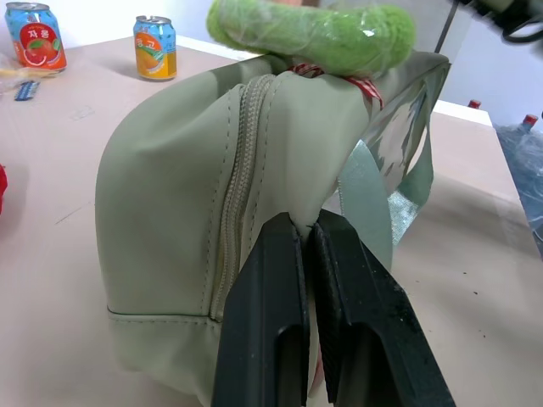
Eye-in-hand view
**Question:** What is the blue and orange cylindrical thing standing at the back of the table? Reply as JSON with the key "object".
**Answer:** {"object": "drink can"}

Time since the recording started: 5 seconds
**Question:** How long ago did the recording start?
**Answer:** 5 seconds ago

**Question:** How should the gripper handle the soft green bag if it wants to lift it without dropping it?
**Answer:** Keep a firm pinch on the gathered fabric and lift slowly so the bag doesn't swing or slip.

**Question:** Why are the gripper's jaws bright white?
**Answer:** They aren't white; the gripper's jaws are black.

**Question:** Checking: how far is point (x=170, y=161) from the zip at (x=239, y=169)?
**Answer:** They're about 2.2cm apart.

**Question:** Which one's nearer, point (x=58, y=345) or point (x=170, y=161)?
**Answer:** Looks like point (x=170, y=161).

